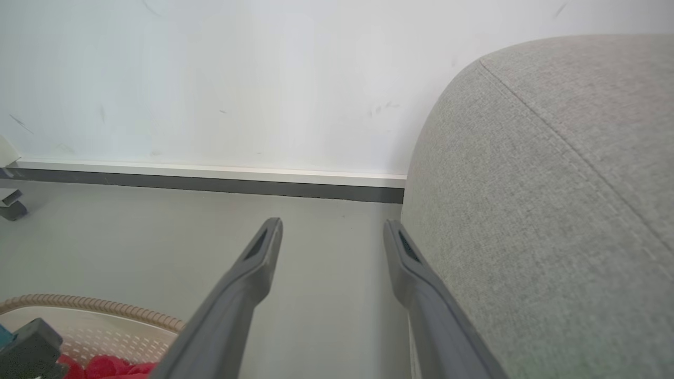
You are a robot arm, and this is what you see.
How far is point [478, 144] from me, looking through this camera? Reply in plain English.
The range from the camera to point [478, 144] is 16.9cm.
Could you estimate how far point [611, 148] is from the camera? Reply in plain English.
From the lens, point [611, 148] is about 10.2cm away.
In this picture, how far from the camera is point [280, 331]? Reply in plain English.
The estimated depth of point [280, 331] from the camera is 37.5cm.
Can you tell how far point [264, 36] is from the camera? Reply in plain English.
In camera coordinates, point [264, 36] has a depth of 38.4cm.
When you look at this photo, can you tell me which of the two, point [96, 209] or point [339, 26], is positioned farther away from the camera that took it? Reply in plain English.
Between point [339, 26] and point [96, 209], the one that lies farther from the camera is point [96, 209].
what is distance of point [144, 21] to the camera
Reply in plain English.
Looking through the camera, point [144, 21] is about 38.6cm away.
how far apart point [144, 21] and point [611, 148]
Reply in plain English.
The Euclidean distance from point [144, 21] to point [611, 148] measures 57.9cm.
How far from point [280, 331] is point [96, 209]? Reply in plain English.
A straight line from point [96, 209] to point [280, 331] would be 55.1cm long.
